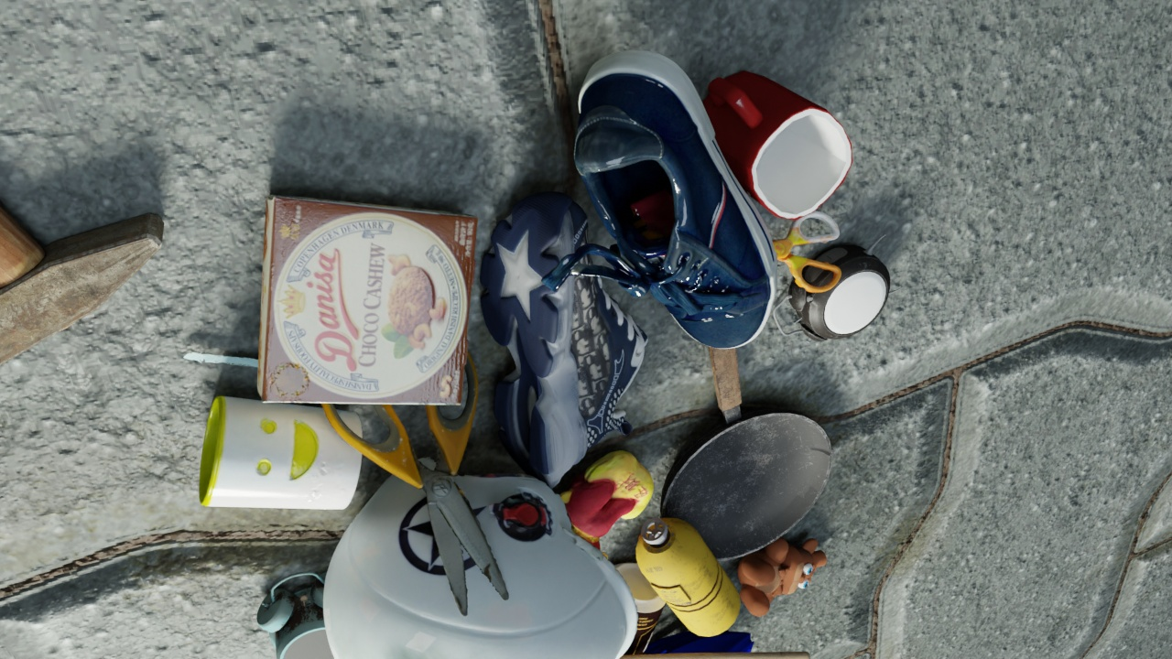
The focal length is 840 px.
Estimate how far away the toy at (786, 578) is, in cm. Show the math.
Edges: (740, 599), (817, 541)
True size across the view ≈ 11.4 cm
Apparent size = √((817 − 740)² + (599 − 541)²) = 96 px
Distance from the camera = focal length × true size / apparent size = 840 × 11.4 / 96 = 99.8 cm
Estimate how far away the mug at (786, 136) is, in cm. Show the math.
Edges: (714, 78), (831, 195)
True size across the view ≈ 12.6 cm
Apparent size = √((831 − 714)² + (195 − 78)²) = 165 px
Distance from the camera = focal length × true size / apparent size = 840 × 12.6 / 165 = 64.1 cm
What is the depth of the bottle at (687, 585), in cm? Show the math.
Edges: (648, 521), (725, 631)
True size across the view ≈ 13.8 cm
Apparent size = √((725 − 648)² + (631 − 521)²) = 134 px
Distance from the camera = focal length × true size / apparent size = 840 × 13.8 / 134 = 86.5 cm
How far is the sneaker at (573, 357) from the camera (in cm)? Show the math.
Edges: (524, 198), (560, 480)
True size across the view ≈ 23.8 cm
Apparent size = √((560 − 524)² + (480 − 198)²) = 284 px
Distance from the camera = focal length × true size / apparent size = 840 × 23.8 / 284 = 70.4 cm
